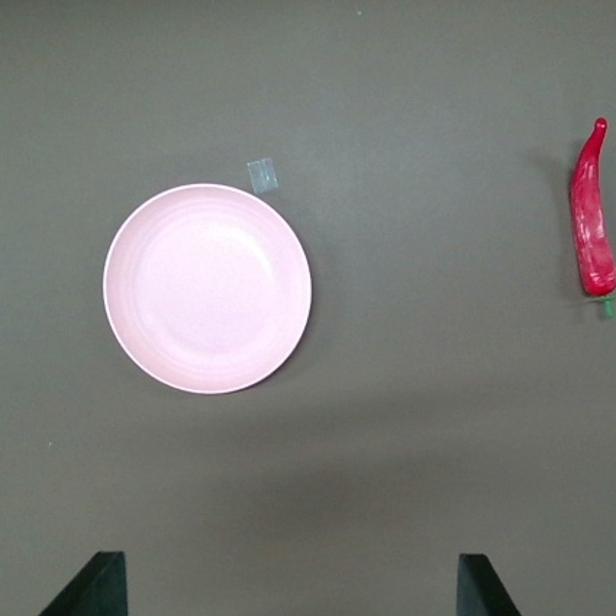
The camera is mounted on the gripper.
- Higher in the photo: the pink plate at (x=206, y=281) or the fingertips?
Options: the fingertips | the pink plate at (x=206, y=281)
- the pink plate at (x=206, y=281)
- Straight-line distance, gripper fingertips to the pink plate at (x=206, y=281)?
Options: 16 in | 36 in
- 16 in
